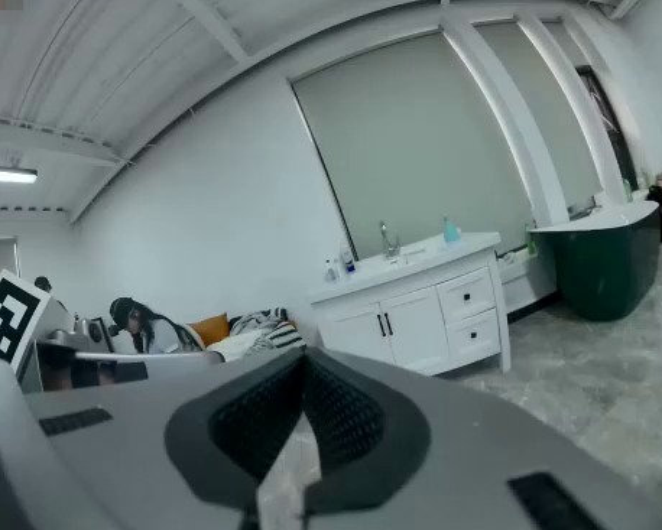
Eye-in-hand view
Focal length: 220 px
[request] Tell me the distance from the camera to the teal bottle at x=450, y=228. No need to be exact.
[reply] approx. 1.3 metres
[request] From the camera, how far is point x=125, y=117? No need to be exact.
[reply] approx. 1.3 metres
